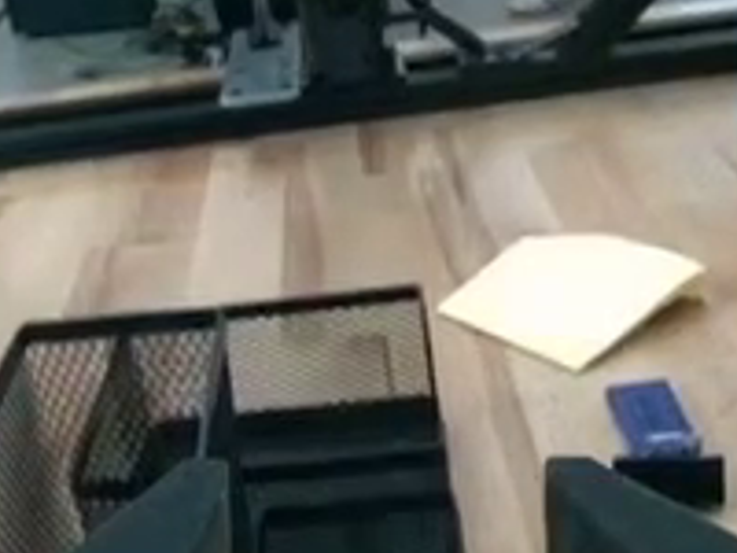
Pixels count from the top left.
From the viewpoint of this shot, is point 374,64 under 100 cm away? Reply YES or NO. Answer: YES
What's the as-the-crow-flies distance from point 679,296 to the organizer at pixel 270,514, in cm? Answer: 18 cm
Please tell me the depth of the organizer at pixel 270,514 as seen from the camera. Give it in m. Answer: 0.35 m
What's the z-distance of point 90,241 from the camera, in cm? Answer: 53 cm
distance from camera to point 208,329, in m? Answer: 0.34 m
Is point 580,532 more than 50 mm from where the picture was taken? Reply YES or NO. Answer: YES
